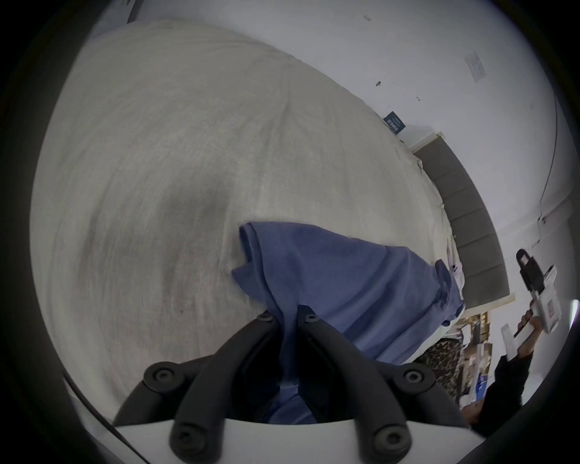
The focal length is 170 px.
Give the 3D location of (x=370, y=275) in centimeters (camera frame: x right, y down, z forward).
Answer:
(8.6, 4.6, 16.8)

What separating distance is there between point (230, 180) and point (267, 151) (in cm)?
5.6

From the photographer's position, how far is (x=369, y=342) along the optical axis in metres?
0.141

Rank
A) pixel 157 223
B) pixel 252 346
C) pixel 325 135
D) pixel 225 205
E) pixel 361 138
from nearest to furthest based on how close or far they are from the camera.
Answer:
pixel 252 346 < pixel 157 223 < pixel 225 205 < pixel 325 135 < pixel 361 138

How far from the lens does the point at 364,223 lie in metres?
0.207

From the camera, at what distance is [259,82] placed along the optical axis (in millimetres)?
202

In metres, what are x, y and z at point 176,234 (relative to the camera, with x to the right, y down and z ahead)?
(-0.070, 0.001, 0.091)

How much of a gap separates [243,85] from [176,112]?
12.2 cm

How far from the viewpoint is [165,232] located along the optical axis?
0.287 ft

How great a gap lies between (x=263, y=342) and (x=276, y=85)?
34.4 cm

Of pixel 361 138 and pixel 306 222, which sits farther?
pixel 361 138

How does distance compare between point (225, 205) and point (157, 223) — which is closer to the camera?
point (157, 223)

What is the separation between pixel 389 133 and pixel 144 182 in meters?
1.026

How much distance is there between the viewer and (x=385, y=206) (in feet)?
0.878

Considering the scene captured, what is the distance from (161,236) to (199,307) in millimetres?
48

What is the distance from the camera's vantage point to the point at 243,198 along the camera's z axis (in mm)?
125

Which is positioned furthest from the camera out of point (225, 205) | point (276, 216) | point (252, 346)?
point (276, 216)

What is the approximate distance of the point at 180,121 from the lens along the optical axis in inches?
4.46

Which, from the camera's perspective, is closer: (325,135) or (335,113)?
(325,135)

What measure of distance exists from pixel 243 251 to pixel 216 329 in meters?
0.053

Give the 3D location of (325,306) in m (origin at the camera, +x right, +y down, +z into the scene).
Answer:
(0.029, 0.060, 0.129)

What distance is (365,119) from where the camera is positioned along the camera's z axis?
19.56 inches

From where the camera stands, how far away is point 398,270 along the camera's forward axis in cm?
19.5
